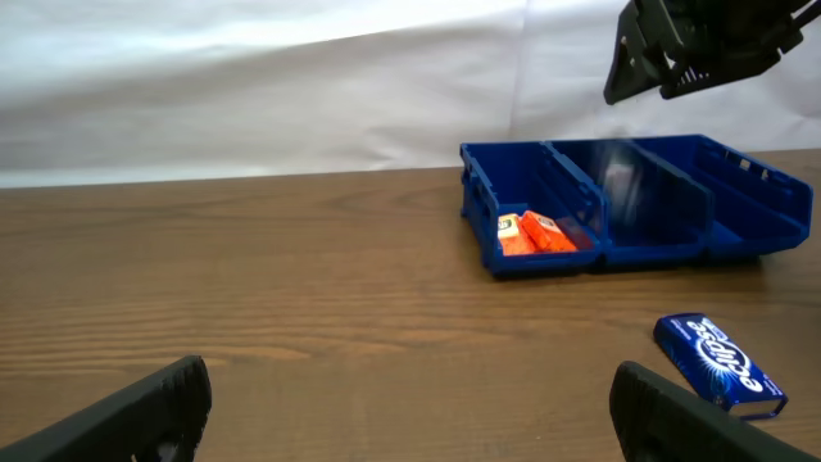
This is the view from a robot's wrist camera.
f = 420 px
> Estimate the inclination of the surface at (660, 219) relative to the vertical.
~2°.
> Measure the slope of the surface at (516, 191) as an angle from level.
~88°.
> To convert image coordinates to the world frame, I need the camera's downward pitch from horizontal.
~31°.
